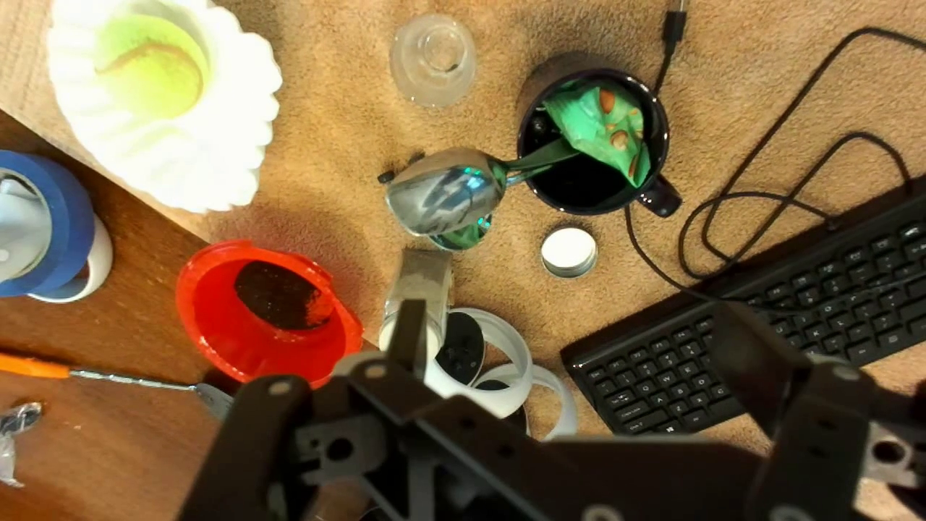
Would a gripper starting at the left edge of the image have less or more risk of hitting the red bowl located at (252, 349) than one at the right edge?
more
If you scanned the image starting at its left edge, which would you reach last, the green packet located at (596, 114) or the yellow-green tennis ball located at (149, 60)?
the green packet
Suppose two copies of the red bowl located at (252, 349) slid sideways at the same speed in opposite directions. Which way, right or left, is the one that exits the photo last going?
right
If the green packet located at (596, 114) were moved to the other side of the yellow-green tennis ball located at (149, 60), which way would it travel in the picture, right or left?
left
